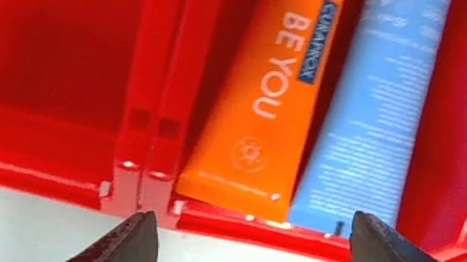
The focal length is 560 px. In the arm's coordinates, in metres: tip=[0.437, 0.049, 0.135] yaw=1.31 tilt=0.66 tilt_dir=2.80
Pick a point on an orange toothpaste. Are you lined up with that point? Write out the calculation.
Orange toothpaste: at (245, 160)
Going straight down, the gripper lands at: (245, 165)
Gap right in the image ≈ 0.000 m
Gap up in the image ≈ 0.002 m
Image right, in the arm's axes = (cos(yaw), sin(yaw)) = (cos(1.31), sin(1.31)) = (0.258, 0.966)
Image up, in the arm's axes = (-sin(yaw), cos(yaw)) = (-0.966, 0.258)
Move = gap right × image right + gap up × image up = 0.000 × (0.258, 0.966) + 0.002 × (-0.966, 0.258) = (-0.002, 0.001) m
Goal = tip + move = (0.437, 0.049) + (-0.002, 0.001) = (0.435, 0.050) m
Length of the move = √((-0.002)² + 0.001²) = 0.002 m
Lined up (within 0.02 m)? 0.002 < 0.02, so yes
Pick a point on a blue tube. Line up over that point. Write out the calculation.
Blue tube: at (356, 170)
Going straight down, the gripper lands at: (245, 165)
Gap right in the image ≈ 0.045 m
Gap up in the image ≈ -0.006 m
Image right, in the arm's axes = (cos(yaw), sin(yaw)) = (cos(1.31), sin(1.31)) = (0.258, 0.966)
Image up, in the arm's axes = (-sin(yaw), cos(yaw)) = (-0.966, 0.258)
Move = gap right × image right + gap up × image up = 0.045 × (0.258, 0.966) + (-0.006) × (-0.966, 0.258) = (0.017, 0.042) m
Goal = tip + move = (0.437, 0.049) + (0.017, 0.042) = (0.454, 0.091) m
Length of the move = √(0.017² + 0.042²) = 0.045 m
Already lined up (within 0.02 m)? 0.045 ≥ 0.02, so no
